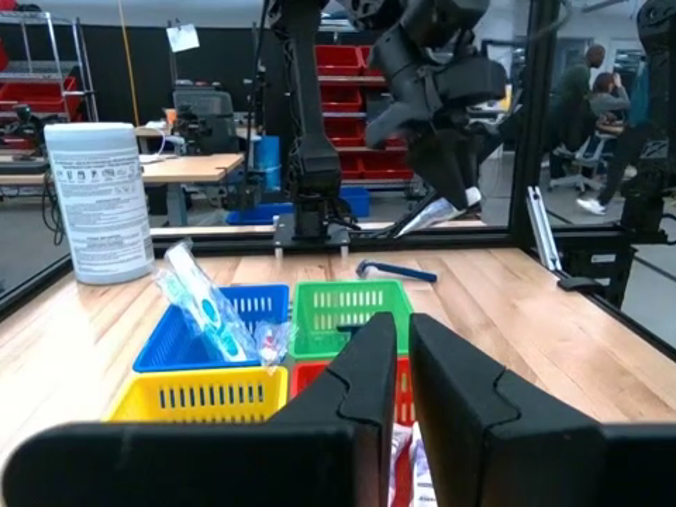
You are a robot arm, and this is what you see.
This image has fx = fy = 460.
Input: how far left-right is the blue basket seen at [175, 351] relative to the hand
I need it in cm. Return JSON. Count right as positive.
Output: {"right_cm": -17.0}
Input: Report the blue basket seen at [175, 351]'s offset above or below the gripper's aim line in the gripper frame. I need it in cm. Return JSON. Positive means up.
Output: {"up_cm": -15.2}
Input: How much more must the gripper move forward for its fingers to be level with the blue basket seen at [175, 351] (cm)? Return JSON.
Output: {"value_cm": 24.1}
